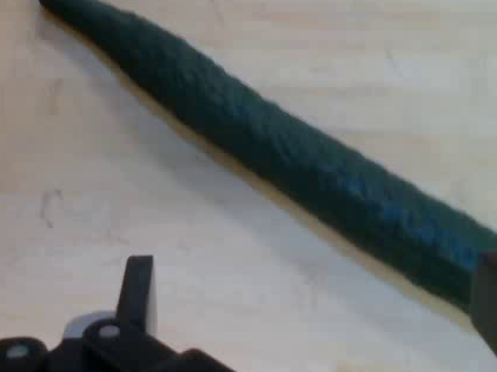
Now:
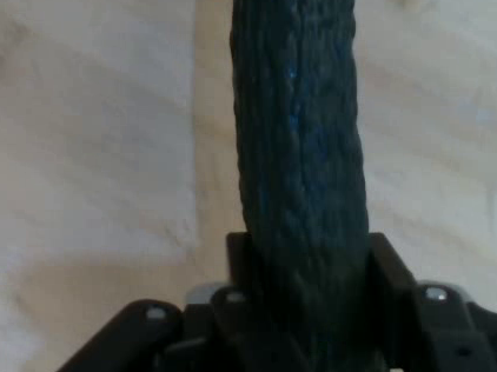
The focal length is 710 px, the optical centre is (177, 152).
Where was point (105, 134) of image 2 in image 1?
[134, 120]
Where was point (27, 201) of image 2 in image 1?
[101, 179]
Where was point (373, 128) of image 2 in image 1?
[300, 47]
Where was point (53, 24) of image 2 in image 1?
[76, 71]
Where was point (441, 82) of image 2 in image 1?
[329, 5]
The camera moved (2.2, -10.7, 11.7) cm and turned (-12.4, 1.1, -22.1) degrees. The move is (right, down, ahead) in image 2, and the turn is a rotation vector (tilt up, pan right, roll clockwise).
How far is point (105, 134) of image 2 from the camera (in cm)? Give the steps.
Match in image 1: (134, 120)
Lens distortion: small
Corrected for the turn = (134, 120) rotated by (12.4, -1.1, 22.1) degrees = (165, -52)
Disparity in y = -52 - 134 = -186 px
Pixels from centre = -52 - 152 = -204 px
Depth = (focal length * move down - pixels from centre * move ahead) / disparity = (710 * (-10.7) - (-204) * 11.7) / (-186) = (-7597 - (-2386.8)) / (-186) = -5210.2 / (-186) = 28.0 cm
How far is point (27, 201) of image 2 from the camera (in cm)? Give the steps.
Match in image 1: (101, 179)
Lens distortion: small
Corrected for the turn = (101, 179) rotated by (12.4, -1.1, 22.1) degrees = (111, -7)
Disparity in y = -7 - 201 = -208 px
Pixels from centre = -7 - 152 = -159 px
Depth = (focal length * move down - pixels from centre * move ahead) / disparity = (710 * (-10.7) - (-159) * 11.7) / (-208) = (-7597 - (-1860.3)) / (-208) = -5736.7 / (-208) = 27.6 cm
